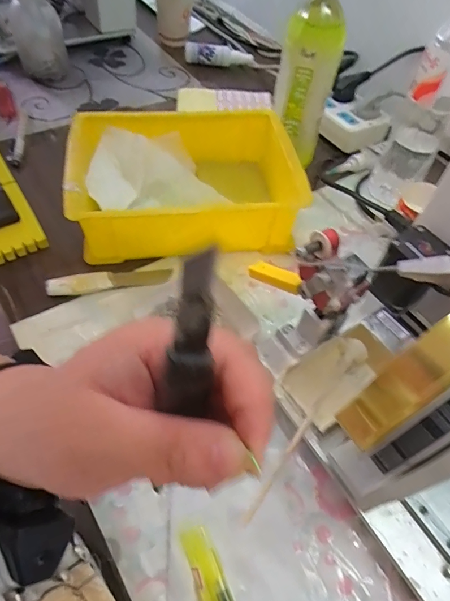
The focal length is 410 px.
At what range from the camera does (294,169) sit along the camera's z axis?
0.425 meters

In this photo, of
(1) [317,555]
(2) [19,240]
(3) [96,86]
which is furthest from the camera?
(3) [96,86]

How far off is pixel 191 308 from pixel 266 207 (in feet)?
1.055

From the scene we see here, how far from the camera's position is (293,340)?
0.366 metres

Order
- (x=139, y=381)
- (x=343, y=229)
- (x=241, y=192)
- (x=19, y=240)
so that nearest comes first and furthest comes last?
(x=139, y=381) → (x=19, y=240) → (x=343, y=229) → (x=241, y=192)

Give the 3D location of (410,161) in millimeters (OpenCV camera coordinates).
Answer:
(222, -167, 487)

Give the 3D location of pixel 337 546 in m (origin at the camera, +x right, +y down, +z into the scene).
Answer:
(0.082, 0.180, 0.297)

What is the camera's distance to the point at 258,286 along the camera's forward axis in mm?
438

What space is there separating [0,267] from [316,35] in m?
0.410

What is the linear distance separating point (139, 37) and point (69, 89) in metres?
0.184

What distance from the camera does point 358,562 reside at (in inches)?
11.53

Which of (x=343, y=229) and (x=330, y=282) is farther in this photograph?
(x=343, y=229)

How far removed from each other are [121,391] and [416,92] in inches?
17.50

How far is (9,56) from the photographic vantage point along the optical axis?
0.615 meters

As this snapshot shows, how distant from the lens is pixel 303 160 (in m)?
0.536

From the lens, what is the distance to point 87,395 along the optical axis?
0.463 ft

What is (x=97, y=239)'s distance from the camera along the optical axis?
1.346 ft

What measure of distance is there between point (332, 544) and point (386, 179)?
0.418 m

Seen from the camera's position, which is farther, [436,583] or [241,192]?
[241,192]

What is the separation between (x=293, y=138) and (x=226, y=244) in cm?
17.7

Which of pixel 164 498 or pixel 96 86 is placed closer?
pixel 164 498

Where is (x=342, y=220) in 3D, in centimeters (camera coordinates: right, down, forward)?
(14.7, -9.9, 50.4)

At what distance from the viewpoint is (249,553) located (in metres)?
0.286
